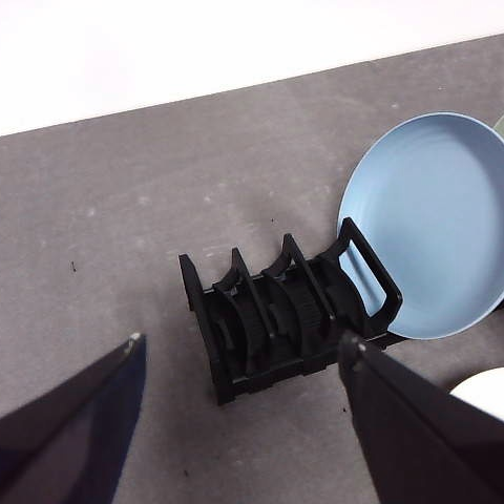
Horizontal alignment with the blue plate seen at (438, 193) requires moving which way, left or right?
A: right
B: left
A
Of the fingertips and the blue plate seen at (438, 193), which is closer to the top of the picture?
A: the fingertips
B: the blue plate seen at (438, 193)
B
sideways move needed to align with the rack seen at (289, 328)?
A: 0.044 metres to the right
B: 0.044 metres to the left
A
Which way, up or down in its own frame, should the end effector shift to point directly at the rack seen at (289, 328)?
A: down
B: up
A
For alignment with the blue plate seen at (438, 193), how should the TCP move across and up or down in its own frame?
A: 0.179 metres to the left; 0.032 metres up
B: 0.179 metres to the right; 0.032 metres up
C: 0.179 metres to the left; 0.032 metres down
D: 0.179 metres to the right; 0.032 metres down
D
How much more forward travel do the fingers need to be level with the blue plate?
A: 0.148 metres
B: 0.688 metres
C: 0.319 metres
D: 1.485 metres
C
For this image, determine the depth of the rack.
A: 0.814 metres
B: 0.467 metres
B
